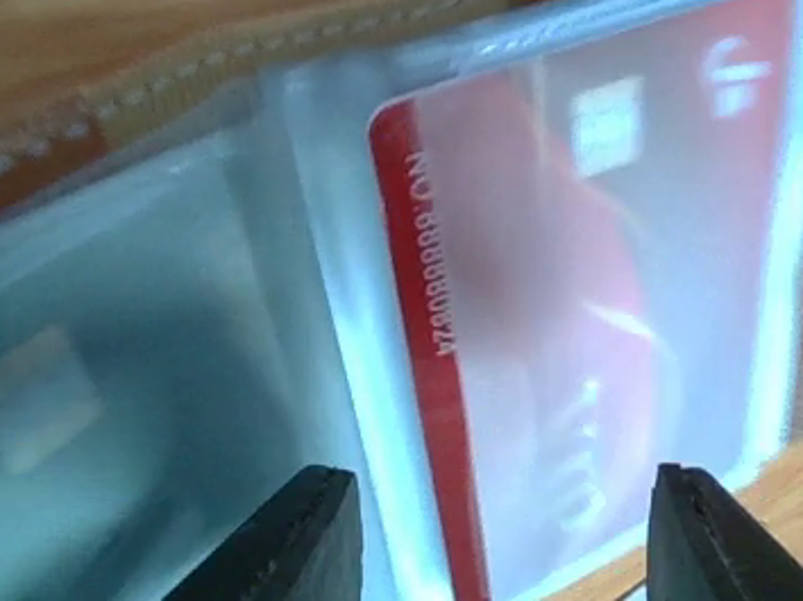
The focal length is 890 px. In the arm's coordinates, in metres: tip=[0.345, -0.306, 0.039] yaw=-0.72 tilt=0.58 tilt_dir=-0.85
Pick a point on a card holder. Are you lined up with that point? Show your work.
Card holder: at (468, 241)
Spot straight below the gripper: (425, 414)
Offset right in the picture ≈ 0.007 m
Offset up in the picture ≈ 0.022 m
Picture right, in the arm's axes = (cos(yaw), sin(yaw)) = (cos(-0.72), sin(-0.72)) = (0.752, -0.659)
Picture up, in the arm's axes = (-sin(yaw), cos(yaw)) = (0.659, 0.752)
Move = offset right × picture right + offset up × picture up = 0.007 × (0.752, -0.659) + 0.022 × (0.659, 0.752) = (0.020, 0.012) m
Goal = tip + move = (0.345, -0.306) + (0.020, 0.012) = (0.365, -0.294) m
Distance to move = √(0.020² + 0.012²) = 0.023 m
Lined up (within 0.02 m)? 0.023 ≥ 0.02, so no
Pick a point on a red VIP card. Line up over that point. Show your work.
Red VIP card: at (579, 193)
Spot straight below the gripper: (425, 414)
Offset right in the picture ≈ 0.022 m
Offset up in the picture ≈ 0.025 m
Picture right, in the arm's axes = (cos(yaw), sin(yaw)) = (cos(-0.72), sin(-0.72)) = (0.752, -0.659)
Picture up, in the arm's axes = (-sin(yaw), cos(yaw)) = (0.659, 0.752)
Move = offset right × picture right + offset up × picture up = 0.022 × (0.752, -0.659) + 0.025 × (0.659, 0.752) = (0.033, 0.004) m
Goal = tip + move = (0.345, -0.306) + (0.033, 0.004) = (0.378, -0.302) m
Distance to move = √(0.033² + 0.004²) = 0.033 m
Lined up to begin with (within 0.02 m)? 0.033 ≥ 0.02, so no
